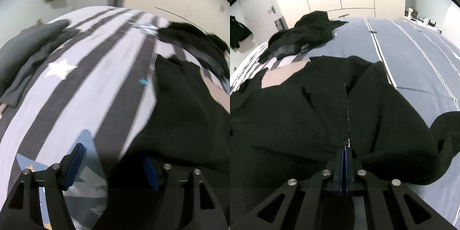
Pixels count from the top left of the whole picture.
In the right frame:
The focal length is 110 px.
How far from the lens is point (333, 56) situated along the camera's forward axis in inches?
11.05

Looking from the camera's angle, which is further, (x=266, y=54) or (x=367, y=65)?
(x=266, y=54)

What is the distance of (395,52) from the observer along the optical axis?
26.2 cm

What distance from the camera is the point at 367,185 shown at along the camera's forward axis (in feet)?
0.201

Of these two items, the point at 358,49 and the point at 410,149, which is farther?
the point at 358,49

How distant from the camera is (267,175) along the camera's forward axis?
3.91 inches

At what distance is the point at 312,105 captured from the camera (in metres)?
0.163

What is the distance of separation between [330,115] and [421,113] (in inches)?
6.13

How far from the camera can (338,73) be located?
21.0 cm

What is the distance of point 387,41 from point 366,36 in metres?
0.081

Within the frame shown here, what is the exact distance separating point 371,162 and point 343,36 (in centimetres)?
44.3

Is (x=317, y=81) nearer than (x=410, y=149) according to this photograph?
No

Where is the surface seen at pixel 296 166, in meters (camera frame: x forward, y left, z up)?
(0.113, 0.060, -0.063)

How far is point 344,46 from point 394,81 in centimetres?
21.1

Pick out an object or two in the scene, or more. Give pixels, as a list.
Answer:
- closed door (261,12)

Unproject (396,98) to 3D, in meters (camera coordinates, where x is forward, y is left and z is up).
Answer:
(0.139, -0.072, 0.023)

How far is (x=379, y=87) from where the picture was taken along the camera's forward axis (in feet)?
0.500

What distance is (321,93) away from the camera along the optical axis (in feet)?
0.570
